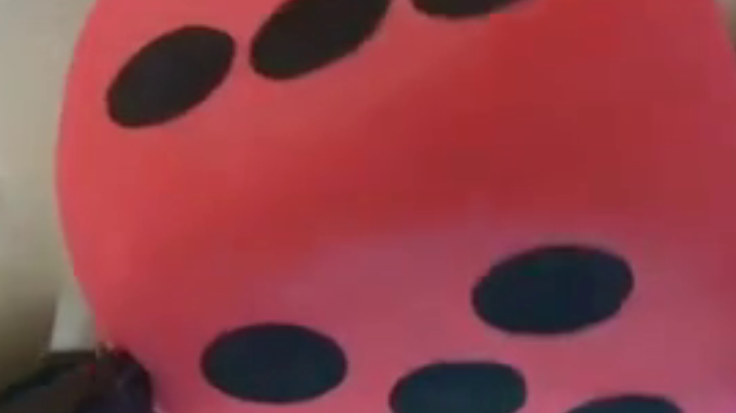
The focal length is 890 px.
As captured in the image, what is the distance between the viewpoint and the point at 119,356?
0.339 feet

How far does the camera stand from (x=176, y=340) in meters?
0.10

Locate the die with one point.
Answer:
(403,162)

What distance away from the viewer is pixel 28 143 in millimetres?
196

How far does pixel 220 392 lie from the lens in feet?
0.35

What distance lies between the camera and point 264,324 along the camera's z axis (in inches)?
3.93

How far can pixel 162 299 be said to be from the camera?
0.10 meters

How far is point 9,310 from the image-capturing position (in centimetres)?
23.0
